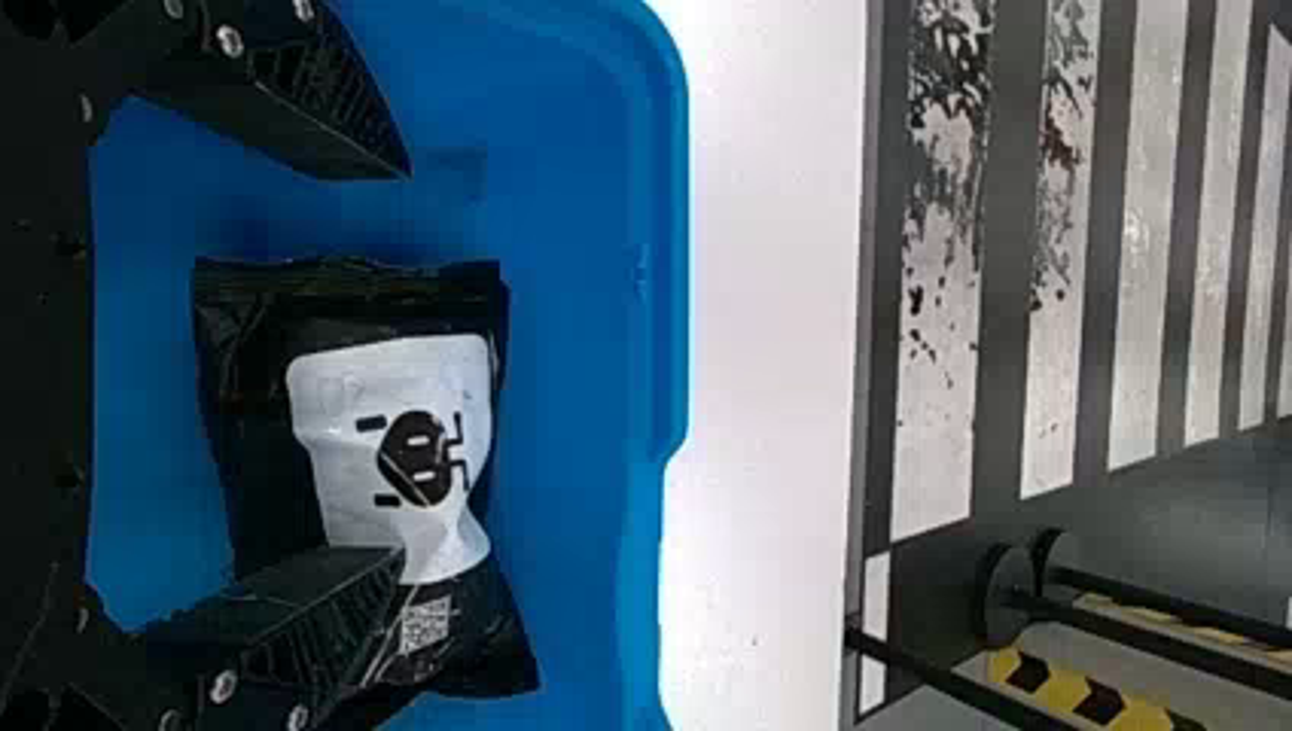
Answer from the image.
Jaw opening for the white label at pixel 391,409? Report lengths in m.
0.048 metres
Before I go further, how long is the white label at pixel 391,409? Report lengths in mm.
69 millimetres
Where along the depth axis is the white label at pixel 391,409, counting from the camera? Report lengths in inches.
7.0 inches
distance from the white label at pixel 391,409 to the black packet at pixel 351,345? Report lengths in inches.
0.8 inches
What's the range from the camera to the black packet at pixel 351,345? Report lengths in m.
0.174 metres
